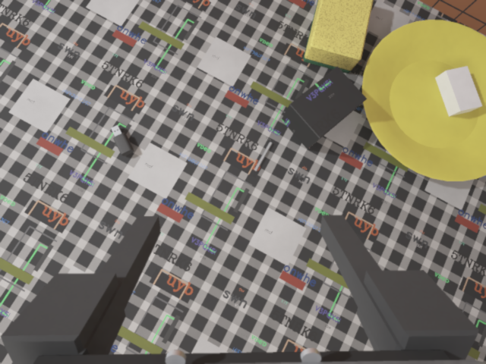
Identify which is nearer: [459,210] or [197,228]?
[197,228]

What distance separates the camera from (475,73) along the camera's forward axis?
0.35 meters

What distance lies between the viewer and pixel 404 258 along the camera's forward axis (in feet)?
1.03

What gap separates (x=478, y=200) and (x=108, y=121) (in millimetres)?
458

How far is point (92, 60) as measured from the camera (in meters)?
0.33

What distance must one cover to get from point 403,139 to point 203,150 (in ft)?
0.80

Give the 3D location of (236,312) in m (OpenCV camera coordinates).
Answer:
(-0.007, 0.144, 0.296)

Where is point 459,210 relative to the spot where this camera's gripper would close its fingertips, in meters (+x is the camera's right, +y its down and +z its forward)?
(0.264, 0.012, 0.182)

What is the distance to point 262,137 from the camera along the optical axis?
32.6 cm

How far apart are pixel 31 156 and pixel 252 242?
27.1cm

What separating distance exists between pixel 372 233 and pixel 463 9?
2.115 feet

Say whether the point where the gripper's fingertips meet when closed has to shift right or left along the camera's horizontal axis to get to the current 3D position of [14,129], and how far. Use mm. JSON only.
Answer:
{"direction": "left", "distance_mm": 263}

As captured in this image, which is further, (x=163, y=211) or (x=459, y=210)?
(x=459, y=210)

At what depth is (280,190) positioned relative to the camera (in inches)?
12.54

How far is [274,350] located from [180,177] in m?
0.22

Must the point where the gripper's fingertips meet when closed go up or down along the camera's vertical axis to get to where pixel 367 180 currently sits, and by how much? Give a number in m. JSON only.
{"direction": "up", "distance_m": 0.024}

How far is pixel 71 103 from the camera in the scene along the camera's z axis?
12.54 inches

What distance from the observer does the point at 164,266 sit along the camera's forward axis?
0.30 meters

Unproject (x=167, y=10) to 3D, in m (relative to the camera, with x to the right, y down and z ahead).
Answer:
(-0.097, -0.219, 0.342)

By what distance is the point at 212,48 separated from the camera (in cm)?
33.9

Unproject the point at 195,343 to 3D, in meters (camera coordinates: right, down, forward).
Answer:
(-0.051, 0.174, 0.290)

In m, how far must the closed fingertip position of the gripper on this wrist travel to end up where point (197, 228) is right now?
0.17

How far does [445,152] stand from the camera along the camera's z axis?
0.33m

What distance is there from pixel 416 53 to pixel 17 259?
53.2 centimetres
